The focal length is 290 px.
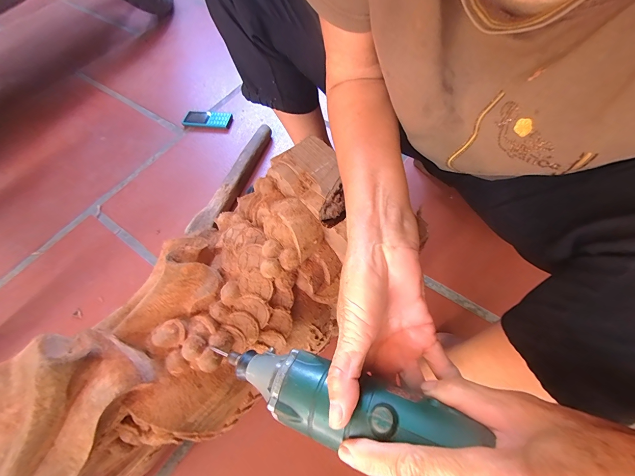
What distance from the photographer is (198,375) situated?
0.28 meters

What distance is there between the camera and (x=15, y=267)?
61.2 centimetres

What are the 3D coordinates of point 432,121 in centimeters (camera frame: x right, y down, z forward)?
(9.7, -9.7, 24.3)

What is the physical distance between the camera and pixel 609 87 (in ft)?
0.47

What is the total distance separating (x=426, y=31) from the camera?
0.631 feet

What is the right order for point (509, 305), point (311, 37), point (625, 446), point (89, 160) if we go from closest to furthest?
point (625, 446) → point (311, 37) → point (509, 305) → point (89, 160)

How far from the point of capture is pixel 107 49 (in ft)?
3.47

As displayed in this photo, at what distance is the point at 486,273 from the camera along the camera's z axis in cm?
54.8

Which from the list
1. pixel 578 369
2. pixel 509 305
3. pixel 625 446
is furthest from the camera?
pixel 509 305

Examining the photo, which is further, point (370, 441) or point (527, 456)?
point (370, 441)

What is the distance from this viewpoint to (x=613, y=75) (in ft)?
0.46

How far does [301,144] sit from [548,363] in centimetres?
29.1

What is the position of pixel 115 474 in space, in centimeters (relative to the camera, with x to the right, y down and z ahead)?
(-24.8, 29.0, 35.6)

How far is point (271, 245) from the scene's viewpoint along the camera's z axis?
27.9 cm

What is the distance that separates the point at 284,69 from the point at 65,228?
24.96 inches

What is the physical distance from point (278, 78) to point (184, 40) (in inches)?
37.59

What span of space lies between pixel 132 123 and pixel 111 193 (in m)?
0.26

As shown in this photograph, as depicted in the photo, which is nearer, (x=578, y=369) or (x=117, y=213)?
(x=578, y=369)

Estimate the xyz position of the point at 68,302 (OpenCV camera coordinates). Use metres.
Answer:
(-0.480, 0.125, 0.559)

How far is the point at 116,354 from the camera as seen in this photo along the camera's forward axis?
0.866 ft

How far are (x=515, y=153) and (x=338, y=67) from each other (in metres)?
0.18

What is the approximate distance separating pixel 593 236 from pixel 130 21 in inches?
58.51

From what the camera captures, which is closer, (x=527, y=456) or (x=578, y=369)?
(x=527, y=456)
